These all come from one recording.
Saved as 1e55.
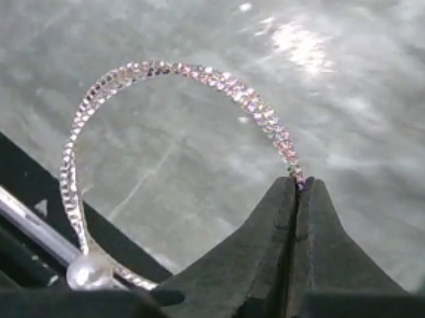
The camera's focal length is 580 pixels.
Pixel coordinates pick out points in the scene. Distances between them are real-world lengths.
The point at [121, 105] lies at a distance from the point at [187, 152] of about 3.4 centimetres.
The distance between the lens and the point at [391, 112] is 20.9 centimetres.
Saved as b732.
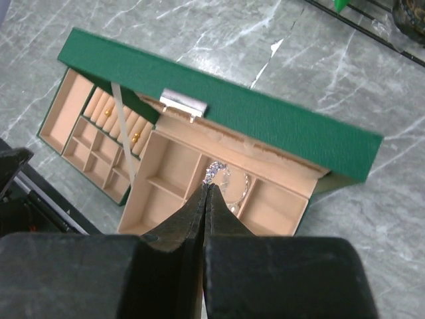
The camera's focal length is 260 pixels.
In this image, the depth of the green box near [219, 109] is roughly 16.2 centimetres.
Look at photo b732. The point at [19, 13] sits 50.1 centimetres from the camera.
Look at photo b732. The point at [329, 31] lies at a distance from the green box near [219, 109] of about 26.9 centimetres.
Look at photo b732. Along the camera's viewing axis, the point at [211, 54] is 39.1 centimetres out.
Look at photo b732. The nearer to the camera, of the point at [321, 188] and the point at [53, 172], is the point at [321, 188].
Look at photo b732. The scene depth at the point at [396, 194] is 32.9 centimetres.
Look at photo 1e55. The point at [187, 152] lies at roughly 24.8 centimetres from the camera.
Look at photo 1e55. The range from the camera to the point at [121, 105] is 25.3 centimetres.
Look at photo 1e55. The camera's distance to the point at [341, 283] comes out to 8.2 centimetres.
